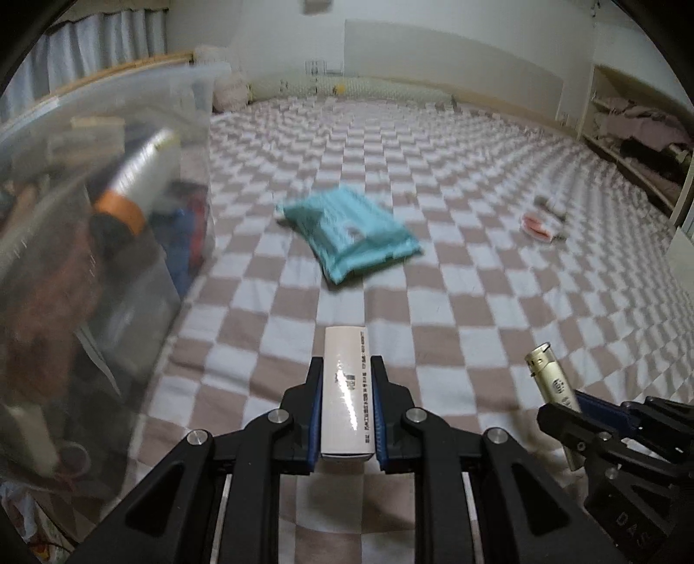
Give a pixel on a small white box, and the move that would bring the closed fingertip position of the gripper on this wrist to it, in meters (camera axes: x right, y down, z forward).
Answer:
[347,390], offset (0.001, 0.000, -0.034)

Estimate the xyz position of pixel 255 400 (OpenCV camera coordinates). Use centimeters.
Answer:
(-5.9, 6.9, 16.3)

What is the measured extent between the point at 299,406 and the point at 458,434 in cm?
5.5

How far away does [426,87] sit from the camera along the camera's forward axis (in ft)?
2.81

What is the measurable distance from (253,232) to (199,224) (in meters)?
0.07

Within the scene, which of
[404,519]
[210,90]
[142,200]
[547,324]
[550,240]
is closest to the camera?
[404,519]

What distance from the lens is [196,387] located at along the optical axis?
16.5 cm

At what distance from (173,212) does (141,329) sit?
0.10 meters

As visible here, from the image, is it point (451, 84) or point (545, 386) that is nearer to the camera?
point (545, 386)

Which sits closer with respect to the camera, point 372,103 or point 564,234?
point 564,234

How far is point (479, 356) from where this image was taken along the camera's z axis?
18.4 cm

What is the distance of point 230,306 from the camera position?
8.65 inches

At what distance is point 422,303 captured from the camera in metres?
0.22

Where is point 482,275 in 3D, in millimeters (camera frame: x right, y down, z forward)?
(140, -23, 245)

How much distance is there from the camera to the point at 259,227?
303mm

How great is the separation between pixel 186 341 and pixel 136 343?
1.80 inches

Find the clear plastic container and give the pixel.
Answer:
[108,182]

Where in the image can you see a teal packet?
(351, 229)

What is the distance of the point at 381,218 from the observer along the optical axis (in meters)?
0.26

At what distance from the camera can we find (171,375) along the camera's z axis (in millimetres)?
169
